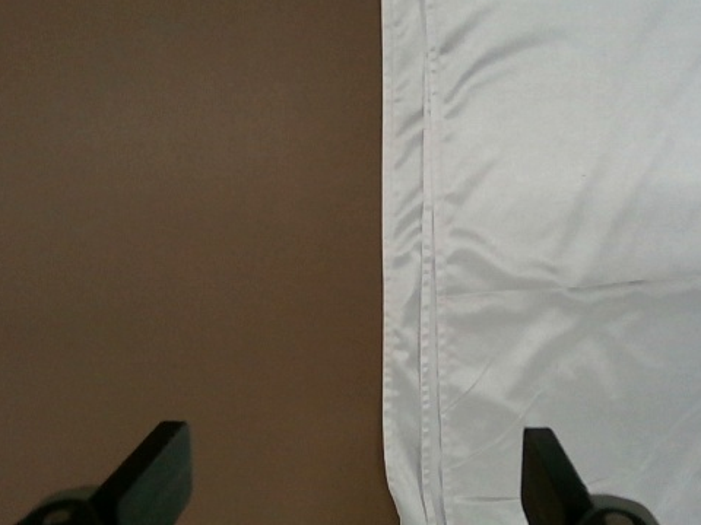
- Locate the cloth and estimate the distance from the camera (cm).
- (606, 175), 58.1 centimetres
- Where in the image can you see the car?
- I can't tell, because I don't see any car.
- what's the real distance the spot at (265, 215) to the spot at (303, 15)
Report lengths in cm.
- about 21.3 centimetres
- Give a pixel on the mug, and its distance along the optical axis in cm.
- There isn't a mug in this view.
- Guess how far the spot at (97, 470) is from the lens. Report lengths in cm.
- about 69.2 centimetres
